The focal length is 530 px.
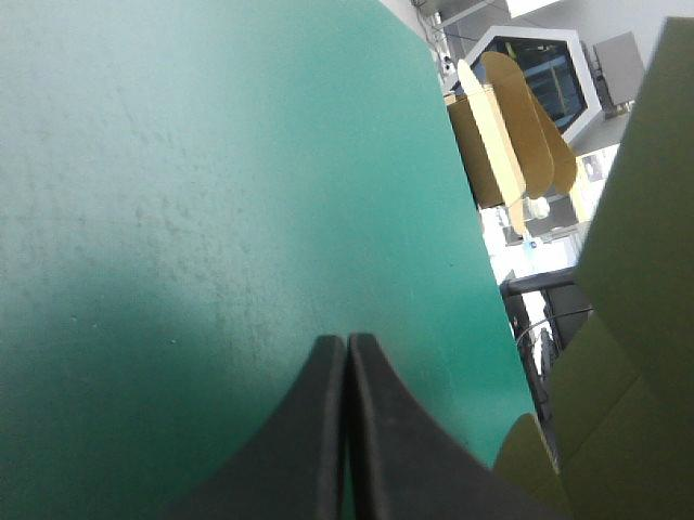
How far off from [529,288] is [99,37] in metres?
1.527

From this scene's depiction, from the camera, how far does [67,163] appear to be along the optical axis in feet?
0.878

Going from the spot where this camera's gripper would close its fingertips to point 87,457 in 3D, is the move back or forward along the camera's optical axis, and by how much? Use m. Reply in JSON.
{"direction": "forward", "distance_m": 0.109}

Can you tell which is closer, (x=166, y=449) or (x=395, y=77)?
(x=166, y=449)

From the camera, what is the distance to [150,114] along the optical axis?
327 mm

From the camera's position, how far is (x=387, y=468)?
0.225 ft

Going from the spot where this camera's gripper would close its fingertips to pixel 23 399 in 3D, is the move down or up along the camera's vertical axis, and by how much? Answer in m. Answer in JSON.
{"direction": "down", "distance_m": 0.034}

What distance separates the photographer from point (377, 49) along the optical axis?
746mm

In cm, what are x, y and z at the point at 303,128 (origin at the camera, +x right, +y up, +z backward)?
(-3.6, 9.6, -48.8)

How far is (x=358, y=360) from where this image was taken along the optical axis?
0.102 metres

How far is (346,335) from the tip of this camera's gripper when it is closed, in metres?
0.319

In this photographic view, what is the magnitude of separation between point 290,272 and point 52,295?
7.13 inches

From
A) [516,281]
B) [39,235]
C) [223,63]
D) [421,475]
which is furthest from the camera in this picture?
[516,281]

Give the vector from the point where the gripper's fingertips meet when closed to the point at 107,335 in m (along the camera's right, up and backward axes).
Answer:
(-0.112, -0.017, -0.135)

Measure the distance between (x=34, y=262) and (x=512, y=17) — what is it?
224.58 inches

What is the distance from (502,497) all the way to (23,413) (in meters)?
0.212

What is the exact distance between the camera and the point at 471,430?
58.5 cm

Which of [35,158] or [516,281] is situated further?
[516,281]

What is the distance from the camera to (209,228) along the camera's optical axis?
33.9 centimetres

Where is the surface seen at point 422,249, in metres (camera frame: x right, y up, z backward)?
(0.095, -0.020, -0.641)

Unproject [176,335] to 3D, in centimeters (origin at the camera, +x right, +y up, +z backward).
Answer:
(-9.0, -5.5, -29.0)

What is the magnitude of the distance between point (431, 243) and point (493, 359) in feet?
0.647

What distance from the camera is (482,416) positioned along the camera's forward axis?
62.8 centimetres

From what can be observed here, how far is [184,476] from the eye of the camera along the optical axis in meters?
0.267

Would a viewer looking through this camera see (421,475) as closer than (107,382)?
Yes

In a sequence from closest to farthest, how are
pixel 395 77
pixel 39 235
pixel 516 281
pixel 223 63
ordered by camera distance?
pixel 39 235 < pixel 223 63 < pixel 395 77 < pixel 516 281

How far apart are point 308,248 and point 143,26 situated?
0.195 meters
